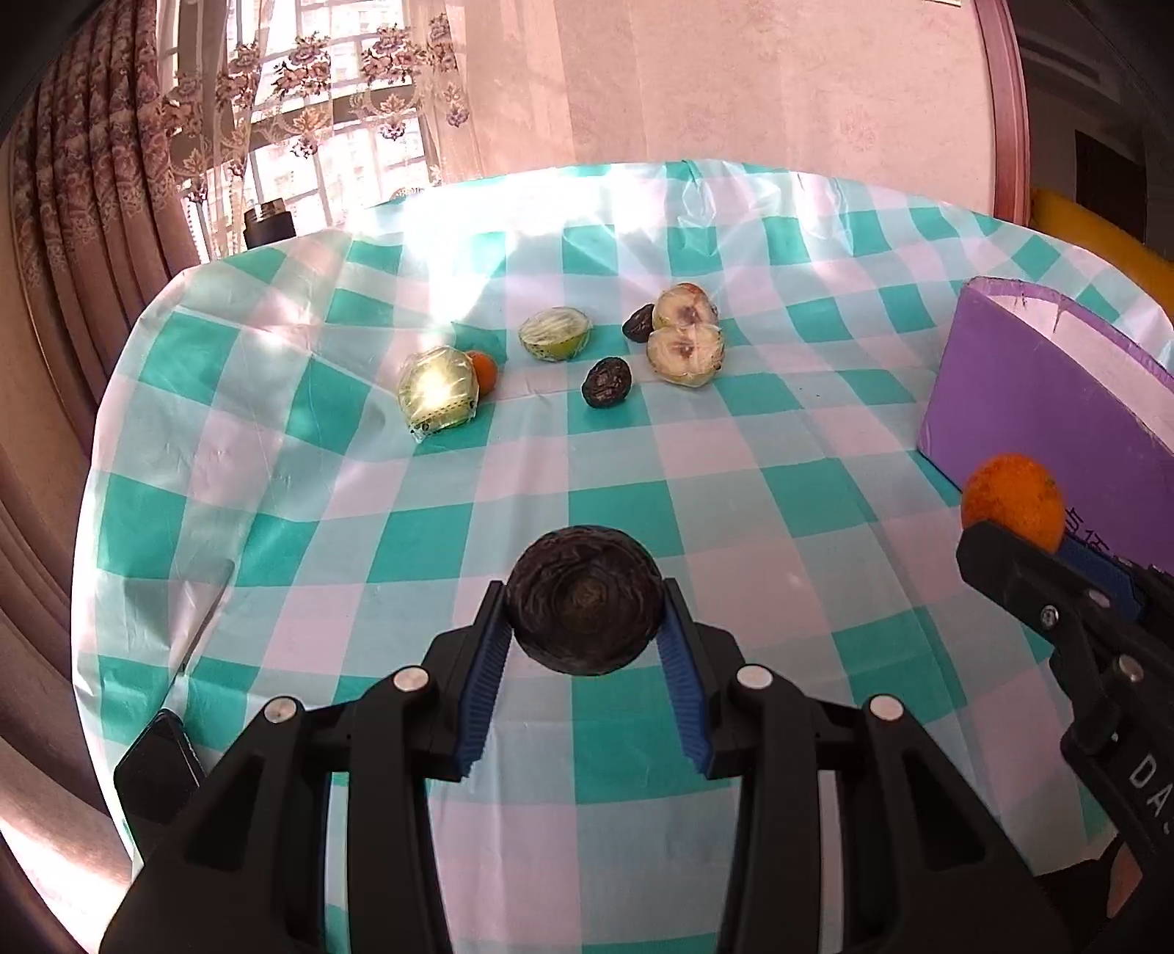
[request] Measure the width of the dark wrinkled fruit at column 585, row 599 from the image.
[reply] Around 3.9 cm
